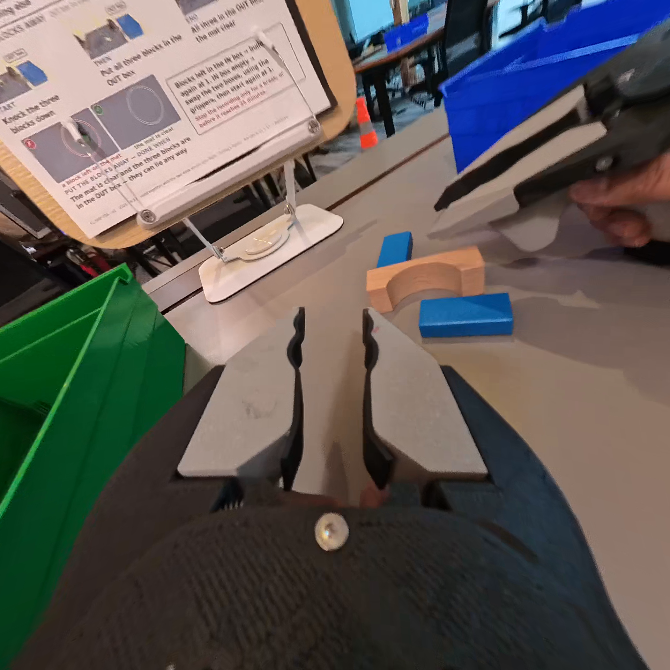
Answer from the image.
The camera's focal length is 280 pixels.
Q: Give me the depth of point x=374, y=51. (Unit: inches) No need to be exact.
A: 125 inches or so.
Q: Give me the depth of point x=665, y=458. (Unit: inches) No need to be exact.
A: 5 inches or so.
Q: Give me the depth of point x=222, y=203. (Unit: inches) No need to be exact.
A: 54 inches or so.
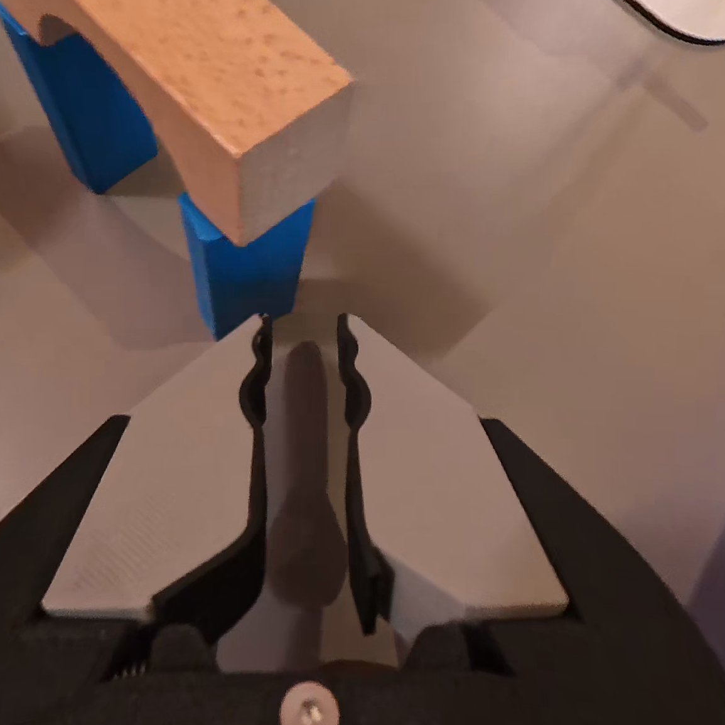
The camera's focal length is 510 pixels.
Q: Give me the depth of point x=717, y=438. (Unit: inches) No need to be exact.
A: 7 inches or so.
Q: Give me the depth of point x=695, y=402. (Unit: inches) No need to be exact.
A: 8 inches or so.
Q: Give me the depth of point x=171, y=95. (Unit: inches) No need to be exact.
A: 3 inches or so.
